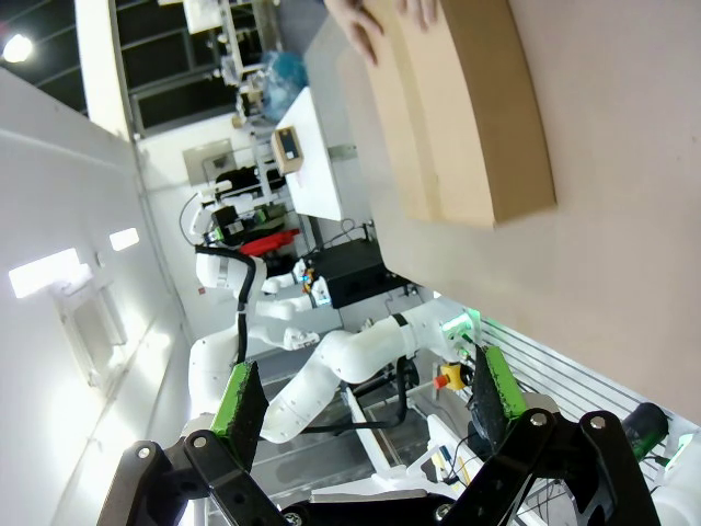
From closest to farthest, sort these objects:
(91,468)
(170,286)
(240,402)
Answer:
1. (240,402)
2. (91,468)
3. (170,286)

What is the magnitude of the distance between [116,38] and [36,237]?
468.4 centimetres

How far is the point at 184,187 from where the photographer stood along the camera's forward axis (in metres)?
5.556

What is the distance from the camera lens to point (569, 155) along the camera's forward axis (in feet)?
1.304

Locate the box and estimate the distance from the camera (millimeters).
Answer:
(467, 111), 397 millimeters

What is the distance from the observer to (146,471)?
0.083 m

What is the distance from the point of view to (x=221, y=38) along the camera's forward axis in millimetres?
5044

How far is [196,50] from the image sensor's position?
5.373 metres

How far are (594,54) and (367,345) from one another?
765 millimetres

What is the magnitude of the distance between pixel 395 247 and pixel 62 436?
219.9 centimetres

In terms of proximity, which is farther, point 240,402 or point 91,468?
point 91,468

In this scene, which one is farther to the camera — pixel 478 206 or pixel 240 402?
pixel 478 206

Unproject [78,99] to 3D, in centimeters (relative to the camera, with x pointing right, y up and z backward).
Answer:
(-422.2, 268.3, -471.3)

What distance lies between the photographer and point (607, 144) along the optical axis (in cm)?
33.8

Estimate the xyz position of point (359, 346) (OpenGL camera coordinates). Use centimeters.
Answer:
(2.1, -17.4, -92.1)

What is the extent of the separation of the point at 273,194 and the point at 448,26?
5.478 m

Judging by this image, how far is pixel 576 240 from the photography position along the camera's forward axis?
42.9 cm

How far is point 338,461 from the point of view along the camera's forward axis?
3.480 metres
